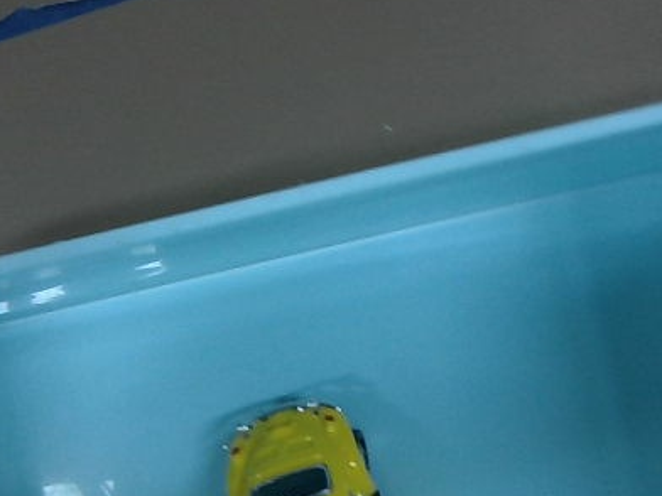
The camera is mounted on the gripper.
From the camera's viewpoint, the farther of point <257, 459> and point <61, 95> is point <61, 95>.
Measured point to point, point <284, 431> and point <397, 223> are 0.080 metres apart.
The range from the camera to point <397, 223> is 0.270 metres.
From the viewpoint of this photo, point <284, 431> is 0.260 metres away.
